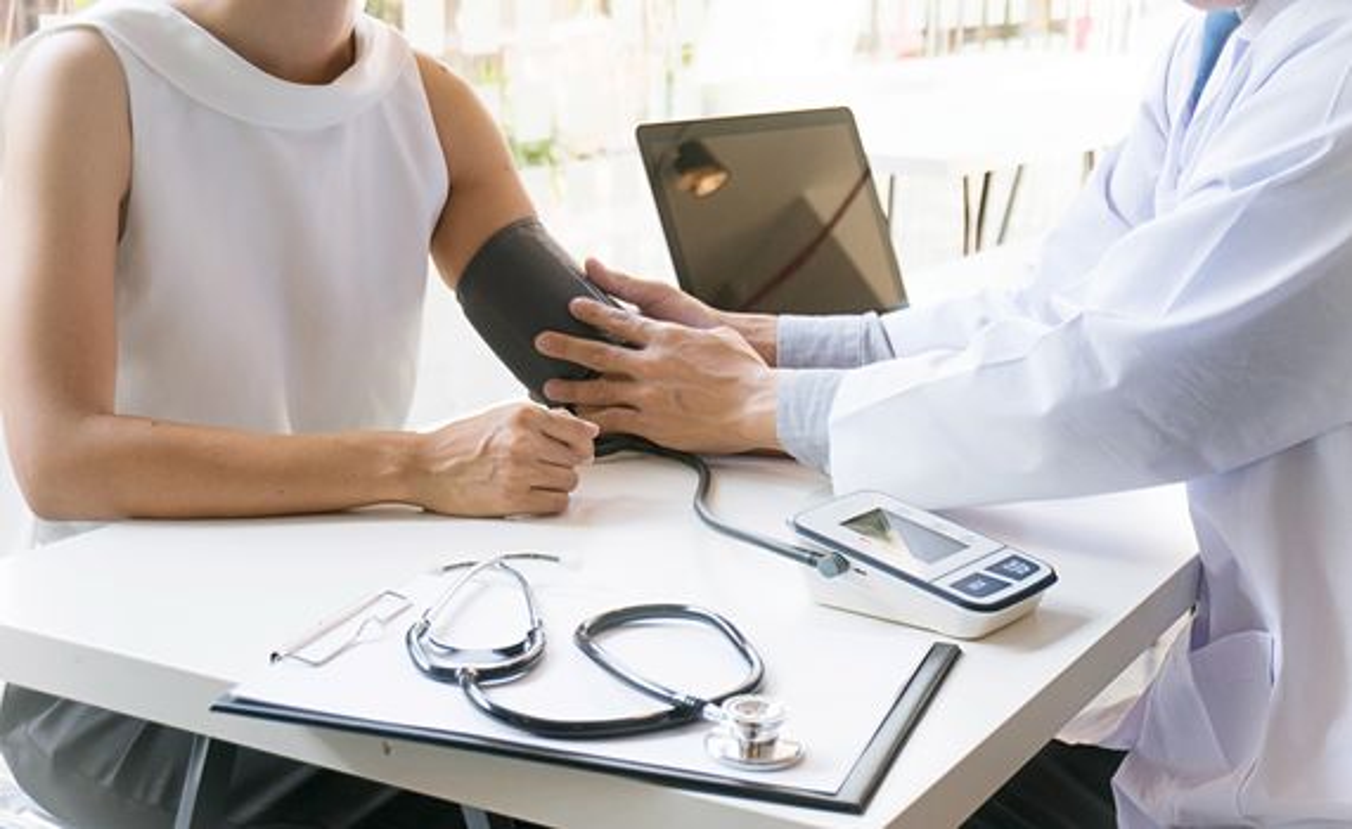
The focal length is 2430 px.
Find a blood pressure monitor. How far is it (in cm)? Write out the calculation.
Pixel: (919, 567)
Edge pixels: (794, 527), (1038, 600)
Apparent span = √((1038 - 794)² + (600 - 527)²) = 255 px
Actual span ≈ 13.1 cm
Depth = focal length × actual span / apparent span = 2430 × 13.1 / 255 = 124.8 cm
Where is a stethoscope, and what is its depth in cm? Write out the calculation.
Pixel: (510, 662)
Edge pixels: (415, 624), (799, 747)
Apparent span = √((799 - 415)² + (747 - 624)²) = 403 px
Actual span ≈ 18.5 cm
Depth = focal length × actual span / apparent span = 2430 × 18.5 / 403 = 111.6 cm
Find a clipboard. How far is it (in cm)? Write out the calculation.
Pixel: (626, 754)
Edge pixels: (214, 704), (896, 747)
Apparent span = √((896 - 214)² + (747 - 704)²) = 683 px
Actual span ≈ 31.3 cm
Depth = focal length × actual span / apparent span = 2430 × 31.3 / 683 = 111.4 cm
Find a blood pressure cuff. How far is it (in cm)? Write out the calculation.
Pixel: (526, 301)
Edge pixels: (505, 228), (545, 399)
Apparent span = √((545 - 505)² + (399 - 228)²) = 176 px
Actual span ≈ 11.5 cm
Depth = focal length × actual span / apparent span = 2430 × 11.5 / 176 = 158.8 cm
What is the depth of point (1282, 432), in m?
1.293
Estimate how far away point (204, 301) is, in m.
1.548
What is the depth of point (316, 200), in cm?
161.0
